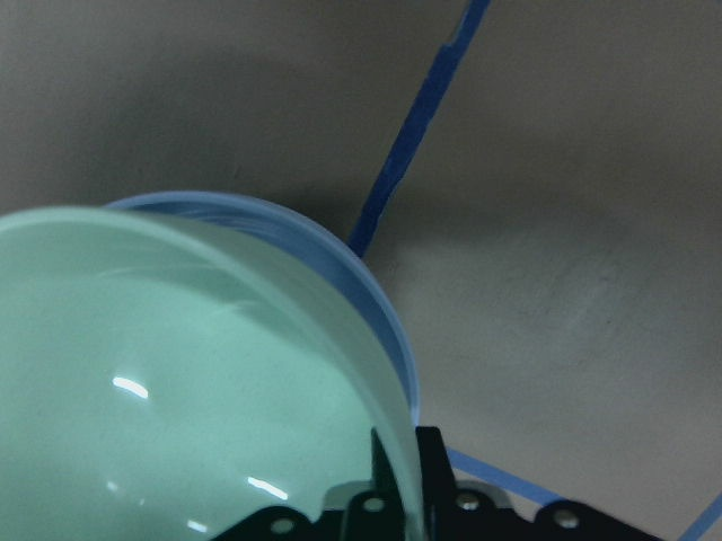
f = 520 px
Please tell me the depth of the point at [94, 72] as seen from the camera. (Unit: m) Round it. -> 0.22 meters
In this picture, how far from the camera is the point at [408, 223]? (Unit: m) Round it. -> 0.24 meters
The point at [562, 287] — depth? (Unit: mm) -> 243 millimeters
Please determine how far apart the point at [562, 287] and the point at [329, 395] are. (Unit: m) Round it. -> 0.13 meters
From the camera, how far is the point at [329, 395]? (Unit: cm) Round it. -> 17 centimeters
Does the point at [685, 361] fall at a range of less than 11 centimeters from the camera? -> No
